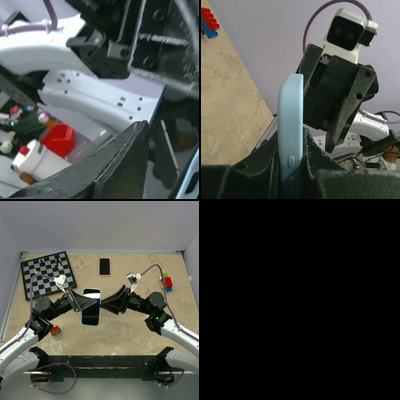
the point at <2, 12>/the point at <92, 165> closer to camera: The point at <92, 165>
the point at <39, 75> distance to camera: 556 millimeters
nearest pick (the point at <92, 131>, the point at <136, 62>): The point at <136, 62>
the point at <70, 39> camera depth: 396 millimeters
